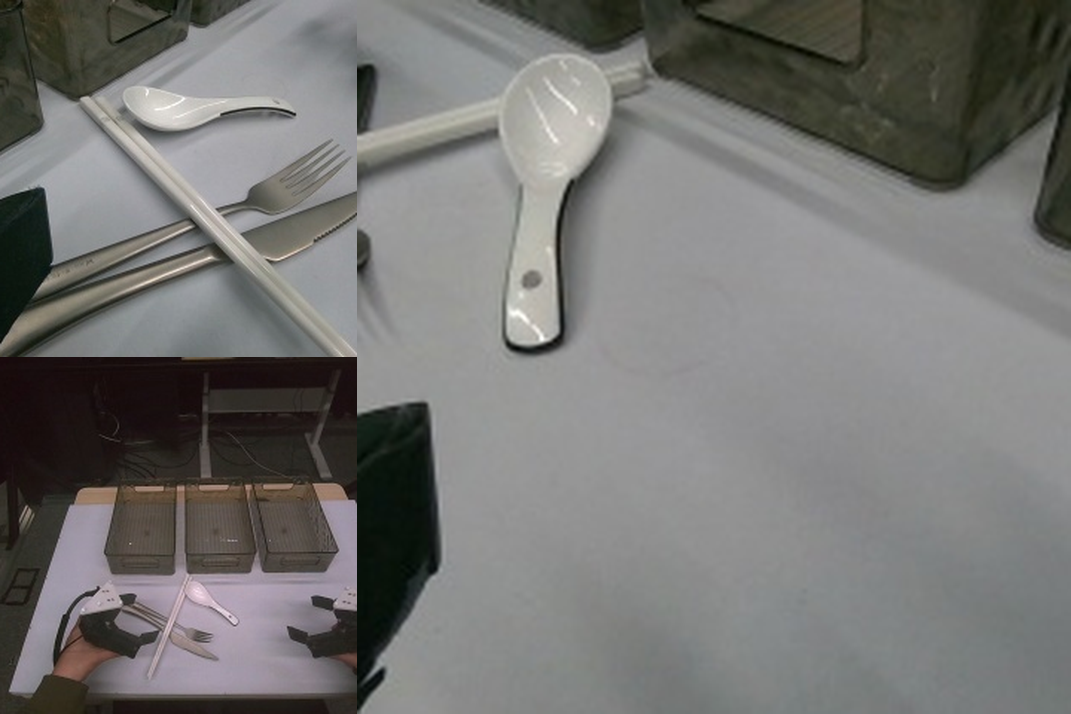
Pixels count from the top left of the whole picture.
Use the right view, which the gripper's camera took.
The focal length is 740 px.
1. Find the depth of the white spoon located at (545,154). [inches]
10.2
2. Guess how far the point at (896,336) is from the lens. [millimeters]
193
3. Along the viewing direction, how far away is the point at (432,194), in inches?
10.6
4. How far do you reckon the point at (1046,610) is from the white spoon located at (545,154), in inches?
8.2
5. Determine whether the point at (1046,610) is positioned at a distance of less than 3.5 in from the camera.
no
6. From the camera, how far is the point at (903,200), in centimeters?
23.1
